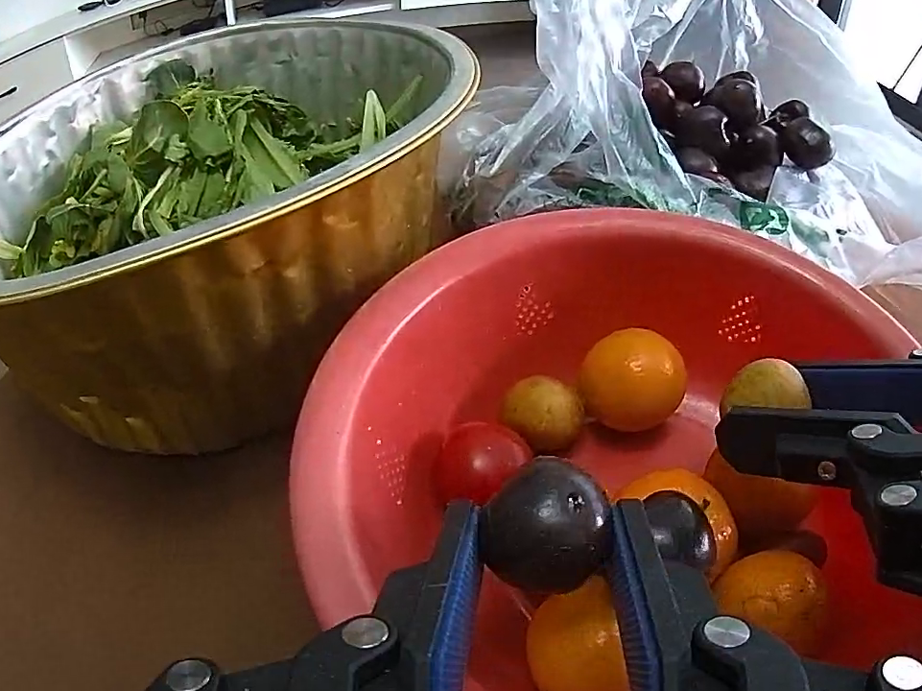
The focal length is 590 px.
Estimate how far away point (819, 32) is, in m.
0.287
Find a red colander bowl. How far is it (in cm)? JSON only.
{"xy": [510, 302], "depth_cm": 20.2}
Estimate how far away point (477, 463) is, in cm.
17.0
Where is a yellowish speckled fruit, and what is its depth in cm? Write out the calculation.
Pixel: (542, 410)
Edge pixels: (514, 385), (576, 439)
Apparent size = √((576 − 514)² + (439 − 385)²) = 82 px
True size ≈ 2.7 cm
Depth = focal length × true size / apparent size = 590 × 2.7 / 82 = 19.4 cm
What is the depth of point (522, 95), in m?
0.306
